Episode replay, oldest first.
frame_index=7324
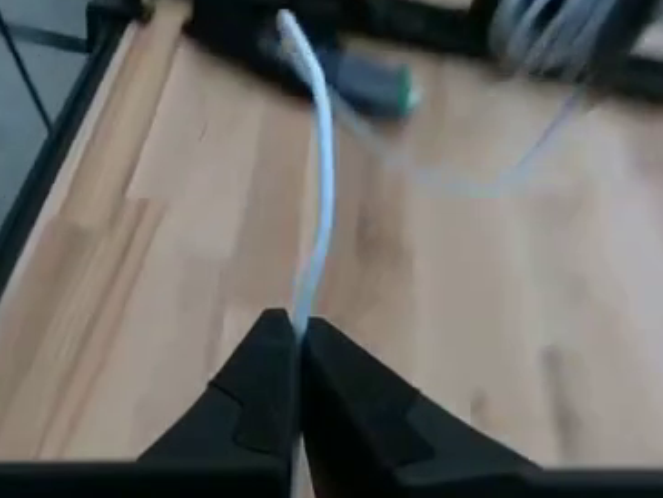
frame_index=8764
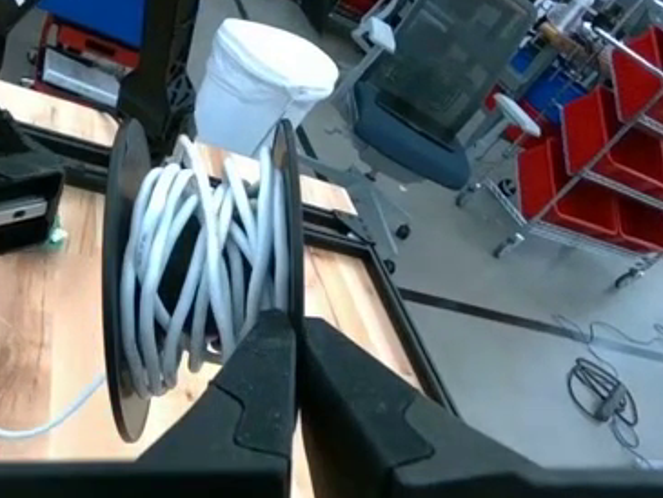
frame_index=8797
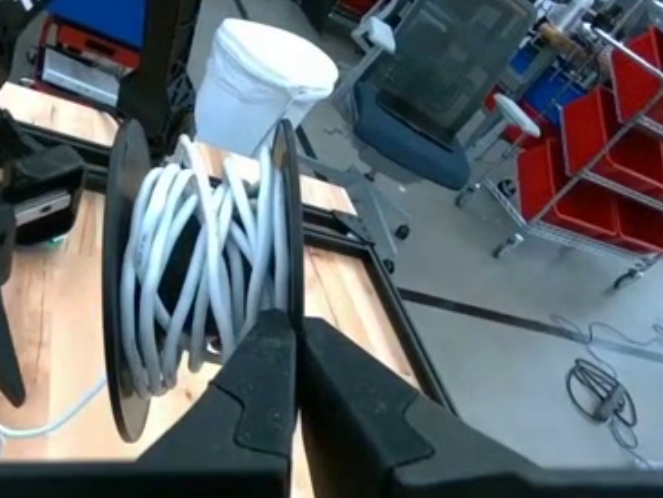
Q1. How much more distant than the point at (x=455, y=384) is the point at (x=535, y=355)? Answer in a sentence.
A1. Relative to the point at (x=455, y=384), the point at (x=535, y=355) is further back by 49.9 cm.

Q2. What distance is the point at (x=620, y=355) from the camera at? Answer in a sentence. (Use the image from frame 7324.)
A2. The image puts the point at (x=620, y=355) at a depth of 45.4 cm.

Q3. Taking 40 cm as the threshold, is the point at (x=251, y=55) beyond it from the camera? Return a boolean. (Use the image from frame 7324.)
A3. True

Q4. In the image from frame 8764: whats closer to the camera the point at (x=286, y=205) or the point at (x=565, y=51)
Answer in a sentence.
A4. Out of the point at (x=286, y=205) and the point at (x=565, y=51), closest to the camera is the point at (x=286, y=205).

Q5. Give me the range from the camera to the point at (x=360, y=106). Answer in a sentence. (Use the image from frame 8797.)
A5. Relative to the camera, the point at (x=360, y=106) sits at a depth of 225.0 cm.

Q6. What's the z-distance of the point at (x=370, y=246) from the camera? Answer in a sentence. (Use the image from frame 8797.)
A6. The camera sees the point at (x=370, y=246) at a depth of 89.7 cm.

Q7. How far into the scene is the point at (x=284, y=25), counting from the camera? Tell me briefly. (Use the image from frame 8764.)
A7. The point at (x=284, y=25) is at a depth of 411.9 cm.

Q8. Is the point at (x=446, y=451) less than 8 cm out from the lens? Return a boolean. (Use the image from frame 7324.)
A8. True

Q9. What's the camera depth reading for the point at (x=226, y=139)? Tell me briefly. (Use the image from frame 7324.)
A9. The point at (x=226, y=139) is at a depth of 47.6 cm.

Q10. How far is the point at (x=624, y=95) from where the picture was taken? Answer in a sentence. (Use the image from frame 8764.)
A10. The point at (x=624, y=95) lies at roughly 296.1 cm from the camera.

